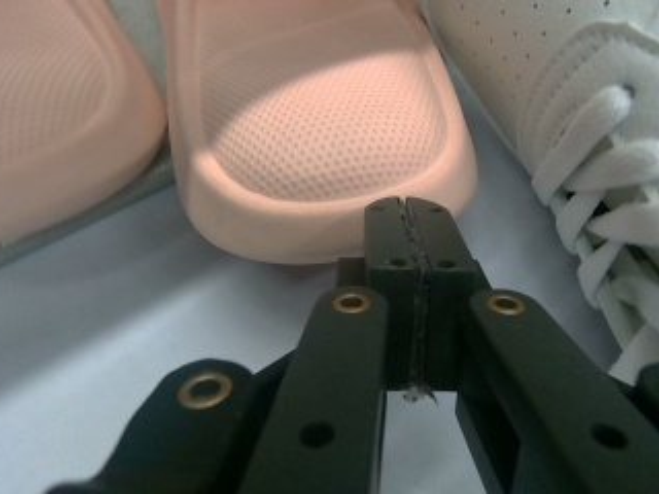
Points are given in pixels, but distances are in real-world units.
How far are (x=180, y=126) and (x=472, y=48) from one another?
0.271 feet

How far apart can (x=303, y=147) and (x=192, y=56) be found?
46mm

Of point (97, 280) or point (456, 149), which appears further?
point (97, 280)

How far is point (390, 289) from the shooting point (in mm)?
82

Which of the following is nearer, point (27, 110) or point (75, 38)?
point (27, 110)

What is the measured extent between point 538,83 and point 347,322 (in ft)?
0.269

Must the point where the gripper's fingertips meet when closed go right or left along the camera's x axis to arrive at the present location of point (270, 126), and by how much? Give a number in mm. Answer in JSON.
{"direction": "left", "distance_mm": 29}

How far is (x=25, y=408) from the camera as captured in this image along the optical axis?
0.413ft

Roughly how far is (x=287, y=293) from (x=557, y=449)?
0.102 meters

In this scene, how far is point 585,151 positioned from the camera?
98 millimetres

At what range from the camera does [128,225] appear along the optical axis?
0.156 meters

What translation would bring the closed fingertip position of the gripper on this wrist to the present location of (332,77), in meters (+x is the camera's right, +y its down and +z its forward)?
(-0.014, -0.043, 0.018)

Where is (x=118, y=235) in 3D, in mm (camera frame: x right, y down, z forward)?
(-69, -4, 154)

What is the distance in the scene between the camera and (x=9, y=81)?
133 millimetres

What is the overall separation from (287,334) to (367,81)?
0.254ft

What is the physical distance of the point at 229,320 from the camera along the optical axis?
5.43 inches

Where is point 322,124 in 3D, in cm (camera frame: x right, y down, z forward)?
(-0.1, -3.1, 11.3)

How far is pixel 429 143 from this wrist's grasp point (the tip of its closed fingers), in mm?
29

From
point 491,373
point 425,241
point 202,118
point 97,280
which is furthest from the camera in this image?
point 97,280

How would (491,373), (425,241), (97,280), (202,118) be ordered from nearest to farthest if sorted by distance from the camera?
1. (491,373)
2. (425,241)
3. (202,118)
4. (97,280)

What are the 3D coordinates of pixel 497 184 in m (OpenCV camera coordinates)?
(0.064, -0.024, 0.164)

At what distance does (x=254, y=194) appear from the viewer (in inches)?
4.09

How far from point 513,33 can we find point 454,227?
0.059 metres

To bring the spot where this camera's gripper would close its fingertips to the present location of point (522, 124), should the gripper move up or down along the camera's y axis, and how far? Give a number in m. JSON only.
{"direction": "up", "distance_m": 0.030}

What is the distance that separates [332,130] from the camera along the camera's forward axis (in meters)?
0.112

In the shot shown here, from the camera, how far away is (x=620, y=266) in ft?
0.330
